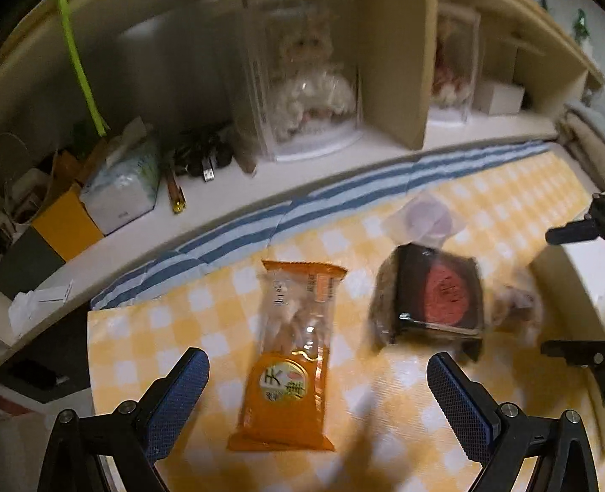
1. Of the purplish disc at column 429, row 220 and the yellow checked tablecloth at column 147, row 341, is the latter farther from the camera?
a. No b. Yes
a. No
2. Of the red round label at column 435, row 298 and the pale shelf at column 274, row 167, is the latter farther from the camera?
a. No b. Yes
b. Yes
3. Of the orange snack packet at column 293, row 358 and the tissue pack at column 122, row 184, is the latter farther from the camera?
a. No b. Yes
b. Yes
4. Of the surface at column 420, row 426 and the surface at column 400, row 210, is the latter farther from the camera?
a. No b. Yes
b. Yes
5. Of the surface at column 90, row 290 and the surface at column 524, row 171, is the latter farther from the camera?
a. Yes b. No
a. Yes
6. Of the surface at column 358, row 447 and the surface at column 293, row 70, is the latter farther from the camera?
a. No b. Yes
b. Yes
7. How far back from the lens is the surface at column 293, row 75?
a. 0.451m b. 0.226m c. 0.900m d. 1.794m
b. 0.226m
